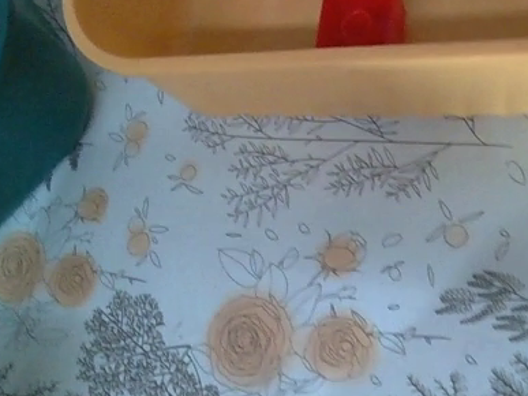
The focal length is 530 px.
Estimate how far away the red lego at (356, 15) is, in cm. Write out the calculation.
Real size ≈ 3.5 cm
Opposite edges: (319, 19), (404, 12)
Size in pixels = √((404 − 319)² + (19 − 12)²) = 85 px
Depth = focal length × real size ÷ size in pixels = 530 × 3.5 ÷ 85 = 21.8 cm
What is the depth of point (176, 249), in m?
0.253
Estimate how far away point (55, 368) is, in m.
0.263
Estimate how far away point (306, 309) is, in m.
0.226
